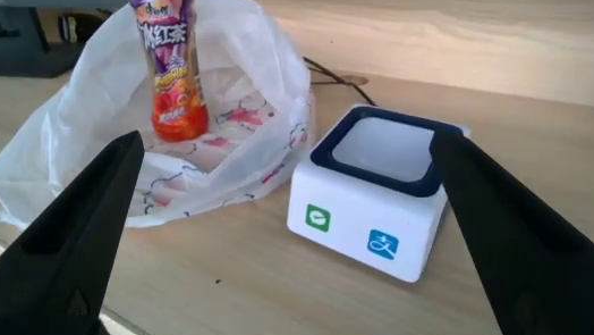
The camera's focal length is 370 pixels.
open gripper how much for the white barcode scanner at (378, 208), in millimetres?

About 98 millimetres, judging by the image.

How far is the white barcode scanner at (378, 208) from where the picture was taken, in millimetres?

237 millimetres.

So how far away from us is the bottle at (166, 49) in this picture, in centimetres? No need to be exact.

Close to 37 centimetres.

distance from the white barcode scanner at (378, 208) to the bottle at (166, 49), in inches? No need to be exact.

Best guess: 10 inches.

